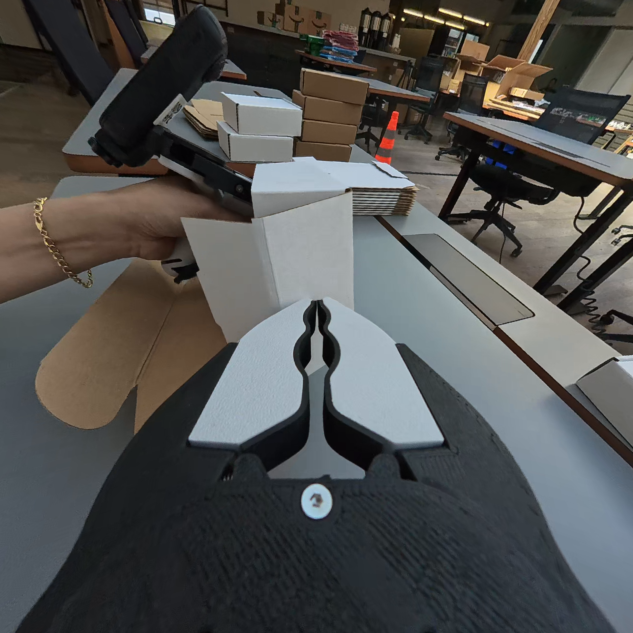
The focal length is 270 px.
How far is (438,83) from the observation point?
4306mm

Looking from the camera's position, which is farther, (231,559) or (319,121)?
(319,121)

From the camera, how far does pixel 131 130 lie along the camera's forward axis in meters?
0.197

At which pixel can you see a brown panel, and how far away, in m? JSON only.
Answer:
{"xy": [113, 342], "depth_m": 0.180}

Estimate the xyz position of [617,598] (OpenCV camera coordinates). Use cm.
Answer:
(21.9, 20.6, 19.3)

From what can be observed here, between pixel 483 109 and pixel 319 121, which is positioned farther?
pixel 483 109

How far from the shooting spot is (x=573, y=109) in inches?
73.23

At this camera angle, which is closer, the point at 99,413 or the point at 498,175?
the point at 99,413

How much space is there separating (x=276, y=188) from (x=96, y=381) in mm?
152

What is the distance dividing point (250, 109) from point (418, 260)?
0.472 metres

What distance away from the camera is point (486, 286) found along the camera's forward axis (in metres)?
0.463

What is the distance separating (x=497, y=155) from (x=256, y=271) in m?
2.149

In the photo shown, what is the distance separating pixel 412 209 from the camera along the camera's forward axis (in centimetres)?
65.5

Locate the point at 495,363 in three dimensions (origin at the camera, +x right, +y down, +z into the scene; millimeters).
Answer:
(228, 60, 338)

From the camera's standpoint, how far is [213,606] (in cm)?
3.8

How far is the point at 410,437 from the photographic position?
6.5 centimetres

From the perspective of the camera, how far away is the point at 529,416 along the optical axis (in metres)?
0.291

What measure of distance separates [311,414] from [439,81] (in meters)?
5.923
